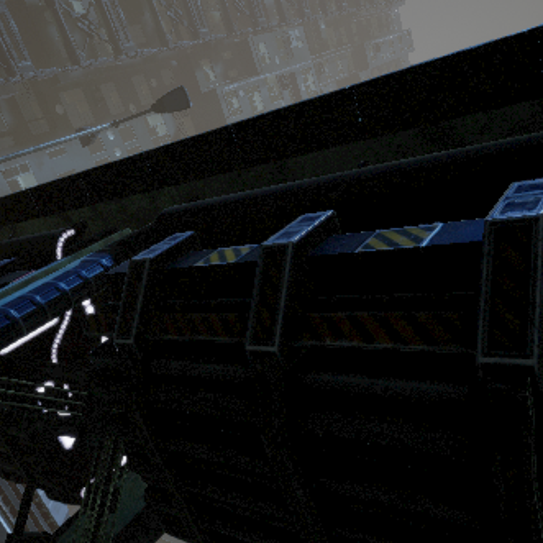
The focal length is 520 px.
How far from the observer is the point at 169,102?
23.3 metres

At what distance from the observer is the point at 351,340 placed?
2.73 meters

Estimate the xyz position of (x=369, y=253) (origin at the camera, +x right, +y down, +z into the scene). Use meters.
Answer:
(0.54, -0.09, 2.90)

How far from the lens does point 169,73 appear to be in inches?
1677

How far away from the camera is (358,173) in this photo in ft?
12.1

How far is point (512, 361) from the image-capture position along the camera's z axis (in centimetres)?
214

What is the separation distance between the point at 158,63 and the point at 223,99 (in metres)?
5.56

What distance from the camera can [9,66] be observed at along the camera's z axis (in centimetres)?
2995

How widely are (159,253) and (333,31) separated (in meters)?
64.7

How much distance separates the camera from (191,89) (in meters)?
43.4

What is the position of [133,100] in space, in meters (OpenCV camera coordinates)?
(-10.13, -12.45, 39.51)

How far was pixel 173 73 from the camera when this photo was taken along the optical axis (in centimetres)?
4275

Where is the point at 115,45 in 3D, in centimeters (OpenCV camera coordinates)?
(-1026, -1482, 3562)

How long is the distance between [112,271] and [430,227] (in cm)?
274

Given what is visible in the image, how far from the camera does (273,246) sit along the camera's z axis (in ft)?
10.4
